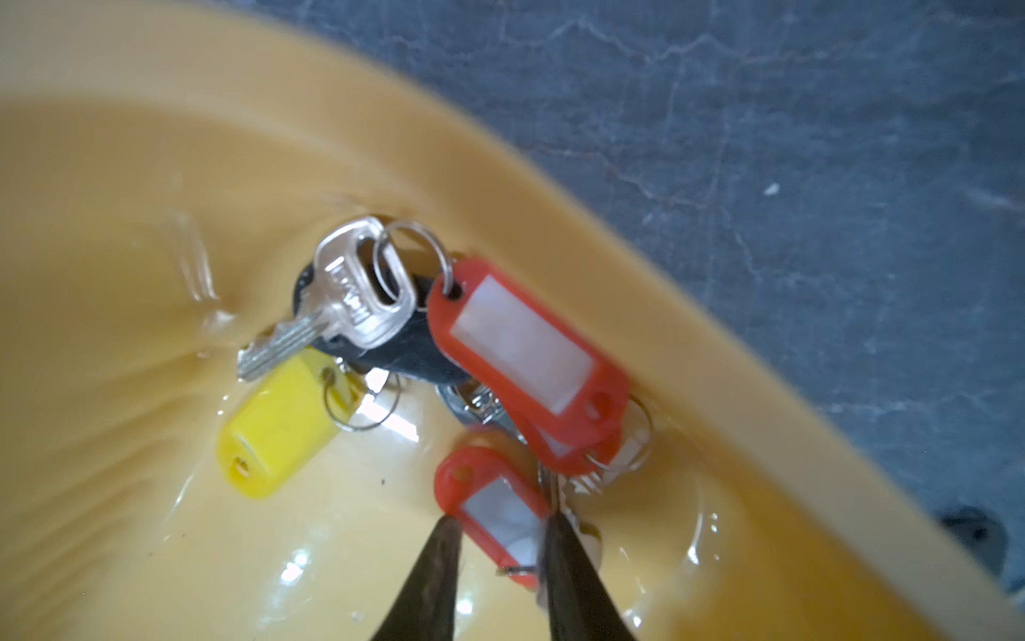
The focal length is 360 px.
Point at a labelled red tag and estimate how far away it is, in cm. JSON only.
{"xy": [550, 377], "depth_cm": 7.8}
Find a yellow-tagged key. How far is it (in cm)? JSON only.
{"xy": [279, 428], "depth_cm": 9.0}
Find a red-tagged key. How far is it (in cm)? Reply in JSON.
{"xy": [482, 490], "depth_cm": 9.3}
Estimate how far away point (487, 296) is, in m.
0.077
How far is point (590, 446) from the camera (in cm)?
8.0
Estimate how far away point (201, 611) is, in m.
0.108
